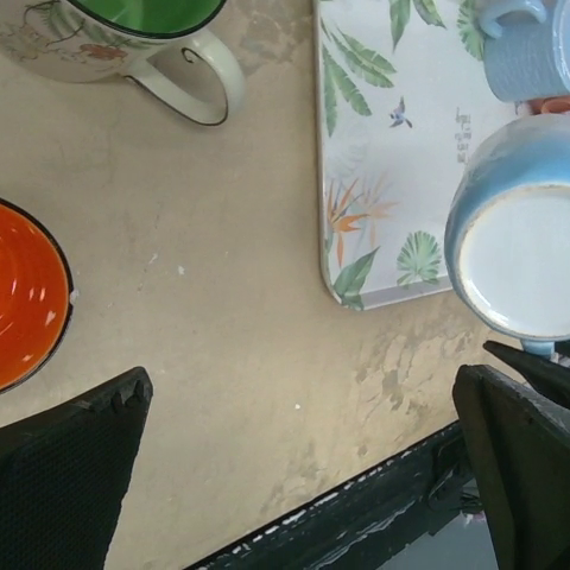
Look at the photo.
Compute the lateral displacement of the handle seen at (201, 46) from the center of the fingertips. (in mm) Leave out the unit. Positive means left. -> 61
Where does the leaf-print tray seen at (411, 109) sit, left or right, with respect to the gripper? -> right
With a tolerance of 50 millimetres, is the gripper pointed at the light-blue mug seen at (548, 230)? Write 1 for yes and 0 for no. -> 0
